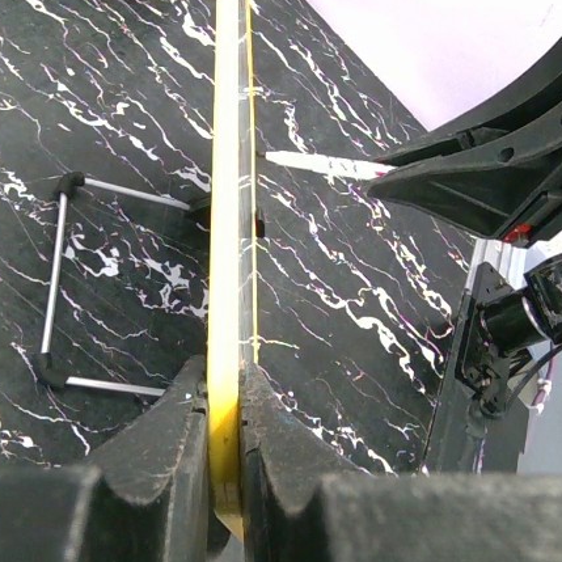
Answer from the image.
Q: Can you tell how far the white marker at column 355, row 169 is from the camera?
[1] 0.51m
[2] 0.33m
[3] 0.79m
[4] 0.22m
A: 2
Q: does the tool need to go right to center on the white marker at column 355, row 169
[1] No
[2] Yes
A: 2
